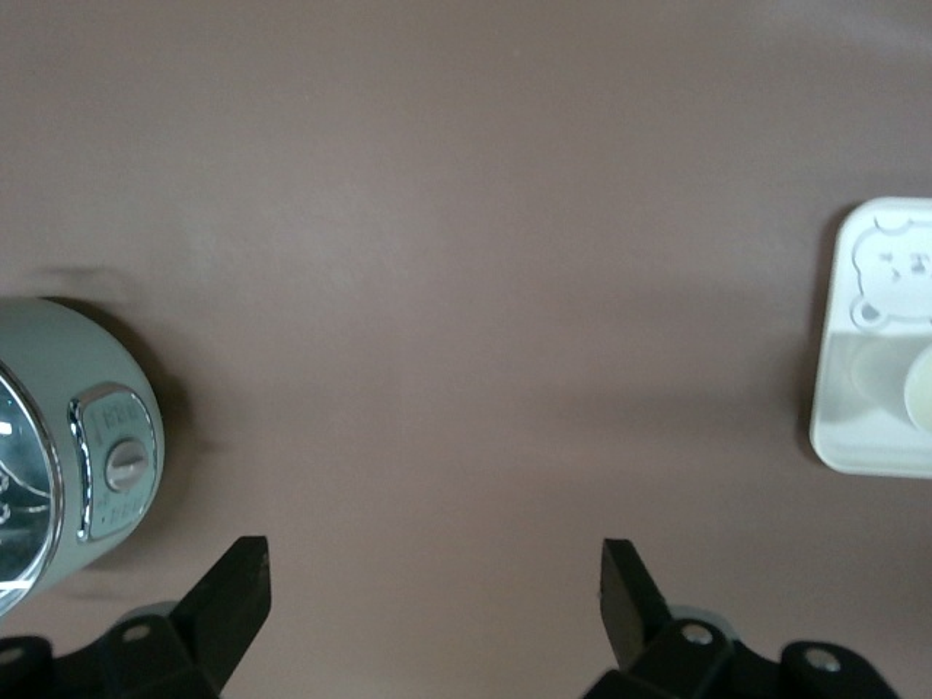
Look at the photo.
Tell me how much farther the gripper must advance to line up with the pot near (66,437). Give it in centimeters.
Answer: About 23.1 cm.
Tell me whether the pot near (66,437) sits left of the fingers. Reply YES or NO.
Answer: YES.
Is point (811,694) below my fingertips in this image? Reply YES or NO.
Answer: YES.
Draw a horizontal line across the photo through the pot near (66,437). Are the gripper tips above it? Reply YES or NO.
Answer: NO.
